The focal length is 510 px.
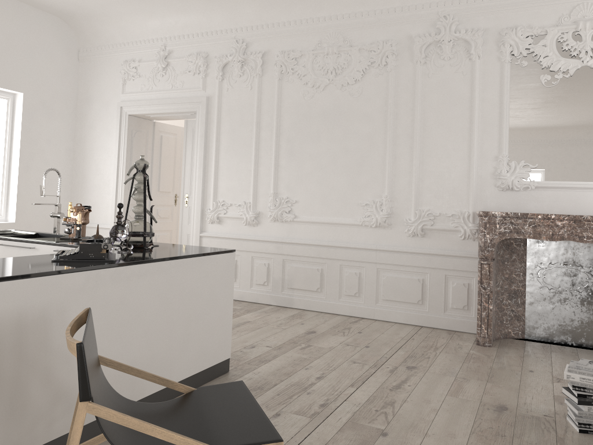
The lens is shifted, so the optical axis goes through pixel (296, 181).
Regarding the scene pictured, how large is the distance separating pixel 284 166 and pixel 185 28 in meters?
2.43

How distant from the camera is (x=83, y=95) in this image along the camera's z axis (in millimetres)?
7763

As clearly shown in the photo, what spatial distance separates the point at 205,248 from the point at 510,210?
3120 millimetres

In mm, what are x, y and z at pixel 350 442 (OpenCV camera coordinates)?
(282, 1371, 2693)

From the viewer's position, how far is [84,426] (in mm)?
2541

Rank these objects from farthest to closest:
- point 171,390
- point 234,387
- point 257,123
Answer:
point 257,123 > point 171,390 > point 234,387

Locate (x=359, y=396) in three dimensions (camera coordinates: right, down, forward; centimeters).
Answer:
(41, 140, 334)

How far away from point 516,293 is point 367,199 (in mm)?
1791

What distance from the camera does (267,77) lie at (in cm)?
639

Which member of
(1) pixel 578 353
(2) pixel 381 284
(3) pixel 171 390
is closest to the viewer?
(3) pixel 171 390

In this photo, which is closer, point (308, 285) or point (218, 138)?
point (308, 285)

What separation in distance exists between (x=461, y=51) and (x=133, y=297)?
418 cm

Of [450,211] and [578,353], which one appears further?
[450,211]

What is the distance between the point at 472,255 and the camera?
204 inches

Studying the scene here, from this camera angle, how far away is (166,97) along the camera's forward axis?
707 centimetres

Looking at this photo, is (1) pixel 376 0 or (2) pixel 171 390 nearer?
(2) pixel 171 390

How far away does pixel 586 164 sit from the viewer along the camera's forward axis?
4.84 meters

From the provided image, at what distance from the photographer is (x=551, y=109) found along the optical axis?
499 centimetres

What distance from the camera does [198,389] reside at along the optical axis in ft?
7.53

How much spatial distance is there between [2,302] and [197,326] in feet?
4.69

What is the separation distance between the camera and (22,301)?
222cm

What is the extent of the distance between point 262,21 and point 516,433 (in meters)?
5.21

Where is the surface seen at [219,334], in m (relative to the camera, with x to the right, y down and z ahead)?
(-0.54, 1.07, 3.59)
